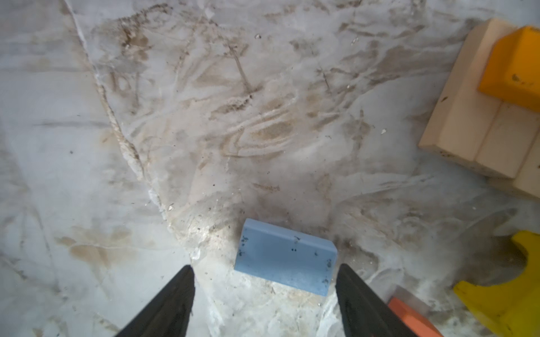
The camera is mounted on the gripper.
How big is the gap between the gripper tips and the blue block @ <285, 256>? Reply in plain English. -> Straight-line range from the fingertips to the blue block @ <285, 256>: 2.7 centimeters.
